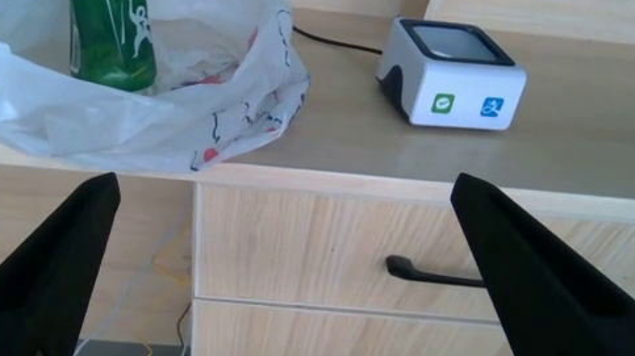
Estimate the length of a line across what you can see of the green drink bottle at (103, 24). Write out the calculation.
Real size ~ 5.9 cm
Endpoints: (71, 27), (148, 22)
Size in pixels = sqrt((148 - 71)**2 + (27 - 22)**2) = 77 px
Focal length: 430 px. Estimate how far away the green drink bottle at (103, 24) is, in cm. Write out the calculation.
Distance from the camera = focal length * real size / size in pixels = 430 * 5.9 / 77 = 32.9 cm
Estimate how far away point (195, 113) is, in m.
0.259
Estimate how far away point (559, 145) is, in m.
0.365
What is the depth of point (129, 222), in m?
0.893
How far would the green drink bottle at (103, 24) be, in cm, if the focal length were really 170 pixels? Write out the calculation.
Distance from the camera = focal length * real size / size in pixels = 170 * 5.9 / 77 = 13.0 cm
